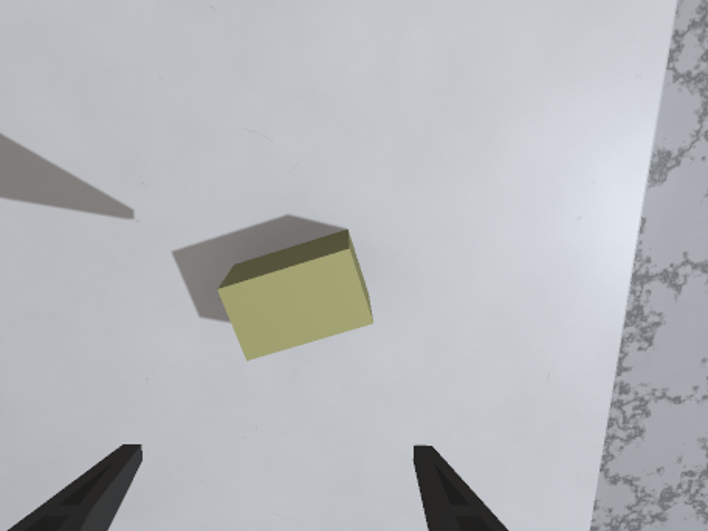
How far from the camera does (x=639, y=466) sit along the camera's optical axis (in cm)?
113.0

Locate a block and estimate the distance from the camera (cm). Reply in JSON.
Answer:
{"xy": [296, 296], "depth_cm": 23.6}

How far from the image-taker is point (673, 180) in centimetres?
97.1

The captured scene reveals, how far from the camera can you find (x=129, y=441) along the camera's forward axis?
298mm

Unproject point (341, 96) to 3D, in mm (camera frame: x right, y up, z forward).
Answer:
(-6, 76, 252)

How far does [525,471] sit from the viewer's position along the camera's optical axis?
0.310m

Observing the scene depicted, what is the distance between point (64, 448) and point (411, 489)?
0.197 meters

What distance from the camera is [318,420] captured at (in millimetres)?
297

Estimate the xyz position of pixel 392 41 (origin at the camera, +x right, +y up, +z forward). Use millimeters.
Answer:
(17, 99, 247)

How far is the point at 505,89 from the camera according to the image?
9.98 inches

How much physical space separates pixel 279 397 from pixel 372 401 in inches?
1.99

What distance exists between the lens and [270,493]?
30.9 centimetres

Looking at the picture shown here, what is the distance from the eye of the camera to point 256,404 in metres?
0.294
